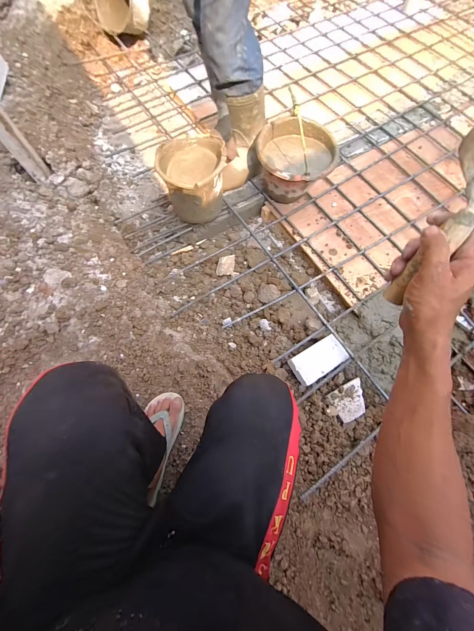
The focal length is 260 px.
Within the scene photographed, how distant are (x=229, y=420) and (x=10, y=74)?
1707 mm

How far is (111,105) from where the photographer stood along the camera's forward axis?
1.321m

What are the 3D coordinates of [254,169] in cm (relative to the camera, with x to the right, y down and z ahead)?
(7.1, -58.7, 105.0)

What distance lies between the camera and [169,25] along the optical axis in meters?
1.469

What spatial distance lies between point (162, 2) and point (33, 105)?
39.22 inches

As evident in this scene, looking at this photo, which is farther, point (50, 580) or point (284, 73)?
point (284, 73)

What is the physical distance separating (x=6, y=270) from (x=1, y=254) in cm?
5.8

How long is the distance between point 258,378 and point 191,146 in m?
0.913

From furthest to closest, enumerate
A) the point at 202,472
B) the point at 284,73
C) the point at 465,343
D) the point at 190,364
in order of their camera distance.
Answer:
the point at 284,73
the point at 465,343
the point at 190,364
the point at 202,472

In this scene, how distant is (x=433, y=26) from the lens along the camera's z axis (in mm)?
1421

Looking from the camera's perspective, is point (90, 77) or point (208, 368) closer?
point (208, 368)

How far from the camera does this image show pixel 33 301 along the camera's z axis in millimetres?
755

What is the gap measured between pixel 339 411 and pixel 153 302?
69.4 cm

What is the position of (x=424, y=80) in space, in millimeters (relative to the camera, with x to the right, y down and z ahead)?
(908, -1138, 1264)

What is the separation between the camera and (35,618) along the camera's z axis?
25.2 cm

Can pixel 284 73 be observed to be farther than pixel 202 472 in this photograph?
Yes

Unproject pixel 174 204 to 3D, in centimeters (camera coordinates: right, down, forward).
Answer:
(-23.4, -41.7, 98.3)

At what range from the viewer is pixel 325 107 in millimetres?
1229

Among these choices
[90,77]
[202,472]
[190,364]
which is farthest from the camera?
[90,77]

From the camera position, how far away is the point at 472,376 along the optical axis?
842mm

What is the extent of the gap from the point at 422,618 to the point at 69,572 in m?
0.342

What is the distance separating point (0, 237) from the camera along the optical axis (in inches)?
32.45

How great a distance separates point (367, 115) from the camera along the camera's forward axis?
122.3 cm
